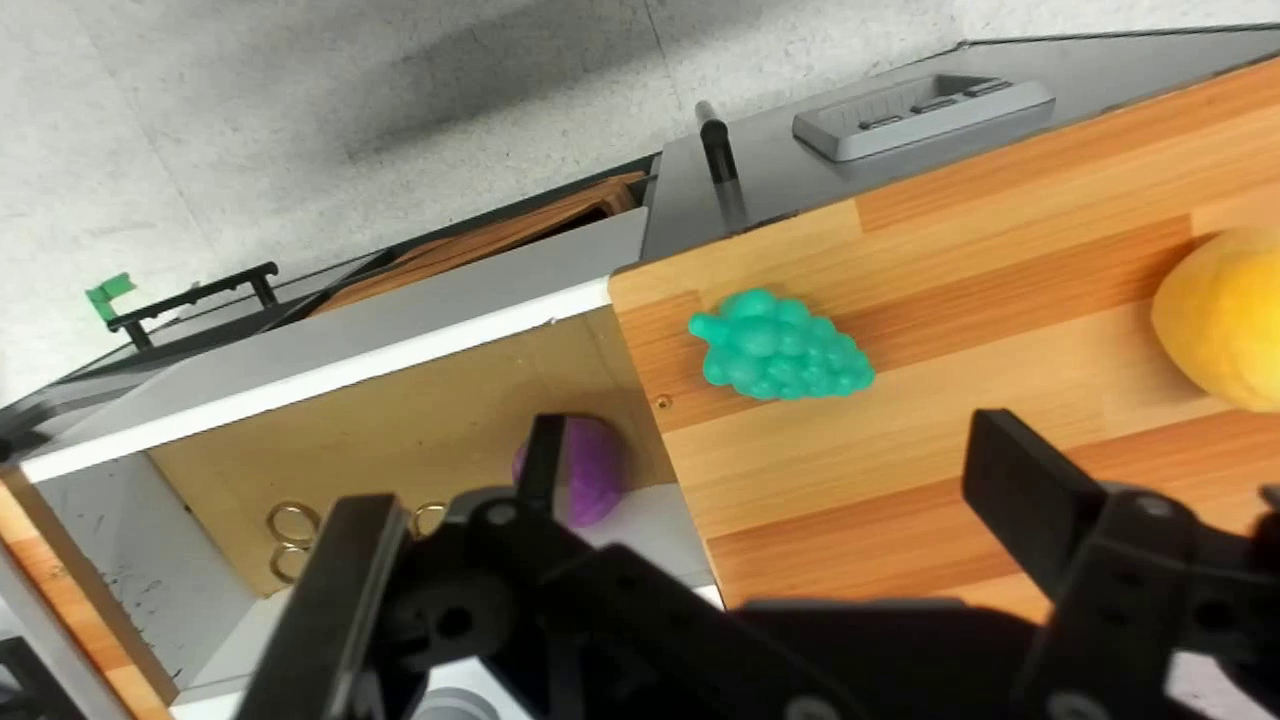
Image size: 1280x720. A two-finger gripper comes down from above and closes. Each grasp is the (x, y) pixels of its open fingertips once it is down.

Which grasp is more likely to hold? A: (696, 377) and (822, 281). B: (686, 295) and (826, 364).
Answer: A

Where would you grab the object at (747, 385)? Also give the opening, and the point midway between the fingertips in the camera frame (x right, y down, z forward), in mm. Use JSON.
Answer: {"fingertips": [[772, 402], [792, 256]], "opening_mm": 64, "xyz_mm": [58, -12, 304]}

